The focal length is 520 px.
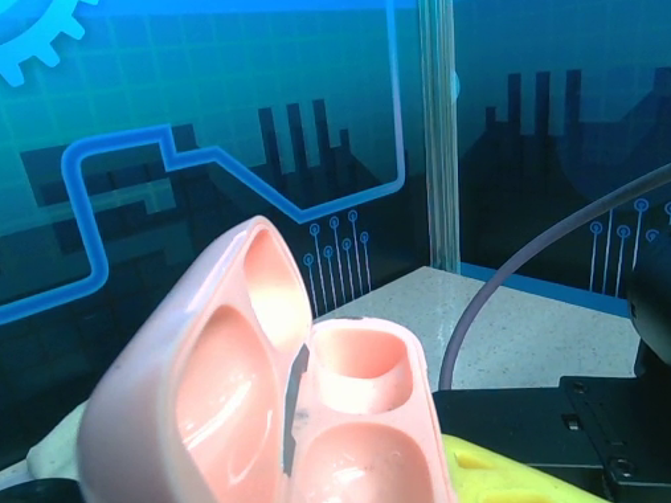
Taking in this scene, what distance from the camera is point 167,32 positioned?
21.82 inches

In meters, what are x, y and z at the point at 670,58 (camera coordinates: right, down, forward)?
(0.386, -0.222, 0.587)

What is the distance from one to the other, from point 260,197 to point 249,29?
0.196 meters

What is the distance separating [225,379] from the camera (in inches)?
2.62

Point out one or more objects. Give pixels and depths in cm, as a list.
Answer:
- case [352,491]: 6.5 cm

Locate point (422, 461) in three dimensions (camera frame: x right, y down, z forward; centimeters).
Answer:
(1.1, 2.7, 6.4)

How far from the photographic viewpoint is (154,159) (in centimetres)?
56.6

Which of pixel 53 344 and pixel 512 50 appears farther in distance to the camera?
pixel 512 50

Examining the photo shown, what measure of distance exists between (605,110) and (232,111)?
1.539 ft

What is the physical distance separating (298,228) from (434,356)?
0.252 metres

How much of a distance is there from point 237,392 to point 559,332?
0.633 m

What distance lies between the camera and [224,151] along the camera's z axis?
619 millimetres

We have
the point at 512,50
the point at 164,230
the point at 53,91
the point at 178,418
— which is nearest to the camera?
the point at 178,418

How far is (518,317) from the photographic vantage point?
2.208ft

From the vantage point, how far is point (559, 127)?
0.707 metres

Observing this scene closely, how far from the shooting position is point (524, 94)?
731 millimetres

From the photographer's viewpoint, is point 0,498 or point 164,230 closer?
point 0,498

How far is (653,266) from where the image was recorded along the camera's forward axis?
0.153 m
